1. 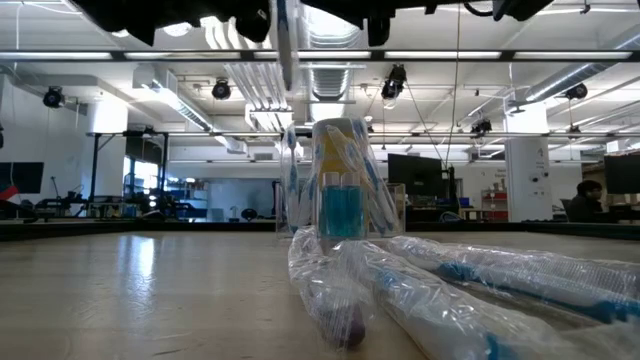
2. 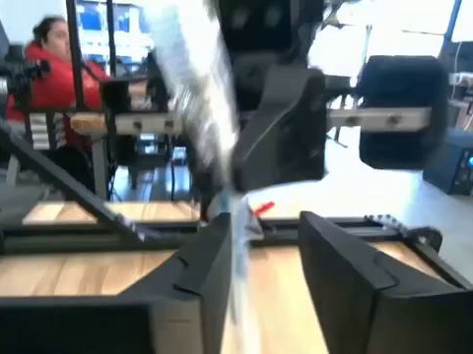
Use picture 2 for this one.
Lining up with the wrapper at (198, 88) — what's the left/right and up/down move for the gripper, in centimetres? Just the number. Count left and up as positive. 2.4, 4.5
